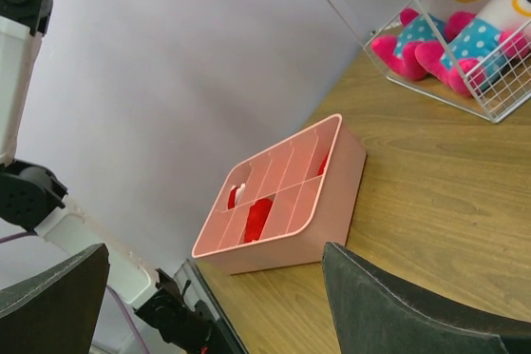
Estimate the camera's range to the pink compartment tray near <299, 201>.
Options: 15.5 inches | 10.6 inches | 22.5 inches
22.5 inches
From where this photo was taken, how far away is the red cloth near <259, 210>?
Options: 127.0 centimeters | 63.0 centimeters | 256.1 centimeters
63.0 centimeters
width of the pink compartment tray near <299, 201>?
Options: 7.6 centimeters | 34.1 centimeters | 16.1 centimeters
34.1 centimeters
